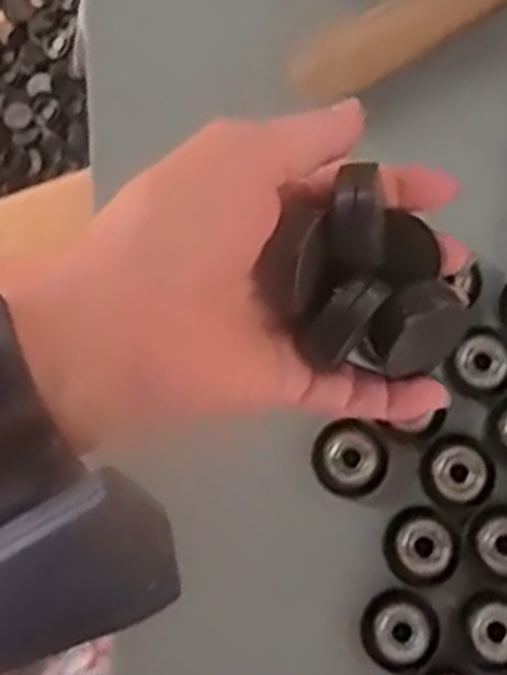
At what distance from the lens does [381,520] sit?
16.95 inches

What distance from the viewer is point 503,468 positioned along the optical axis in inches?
16.88

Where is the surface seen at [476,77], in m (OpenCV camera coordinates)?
(0.106, -0.124, 0.442)

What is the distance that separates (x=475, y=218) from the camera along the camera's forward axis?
438 mm

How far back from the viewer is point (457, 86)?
441 millimetres

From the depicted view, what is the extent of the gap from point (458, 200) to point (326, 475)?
0.446 ft

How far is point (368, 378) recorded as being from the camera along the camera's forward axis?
31.9 centimetres

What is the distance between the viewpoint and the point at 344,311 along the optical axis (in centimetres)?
29.2

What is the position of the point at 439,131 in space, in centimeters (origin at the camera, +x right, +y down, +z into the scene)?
(8.7, -9.7, 43.9)

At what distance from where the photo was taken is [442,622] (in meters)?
0.428

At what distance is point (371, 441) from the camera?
0.429 metres

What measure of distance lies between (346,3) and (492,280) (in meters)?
0.146

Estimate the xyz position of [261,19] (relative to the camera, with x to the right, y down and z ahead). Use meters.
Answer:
(0.004, -0.150, 0.437)

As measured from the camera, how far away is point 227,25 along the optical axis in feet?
1.436
